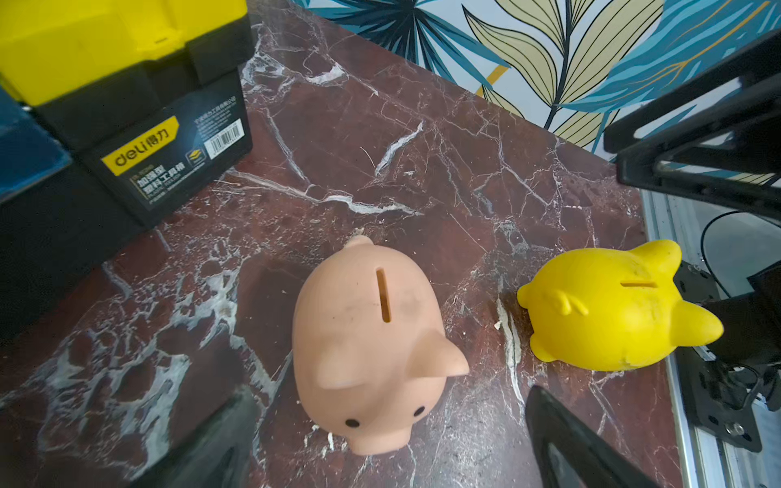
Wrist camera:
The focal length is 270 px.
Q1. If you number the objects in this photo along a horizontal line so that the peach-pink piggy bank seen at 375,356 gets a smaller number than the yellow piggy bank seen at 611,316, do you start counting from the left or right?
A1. left

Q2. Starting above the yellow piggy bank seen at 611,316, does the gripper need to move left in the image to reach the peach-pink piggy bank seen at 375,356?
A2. yes

